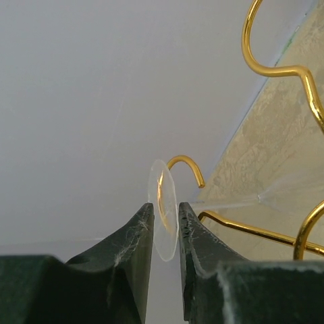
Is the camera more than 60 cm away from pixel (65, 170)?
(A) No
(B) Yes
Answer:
A
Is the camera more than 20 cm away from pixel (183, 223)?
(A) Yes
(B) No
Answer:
B
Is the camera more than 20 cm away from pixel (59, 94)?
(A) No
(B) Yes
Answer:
B
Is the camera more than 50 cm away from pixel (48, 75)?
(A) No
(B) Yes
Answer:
A
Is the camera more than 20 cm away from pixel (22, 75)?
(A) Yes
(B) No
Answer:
A
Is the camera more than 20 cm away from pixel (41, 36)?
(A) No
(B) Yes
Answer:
B
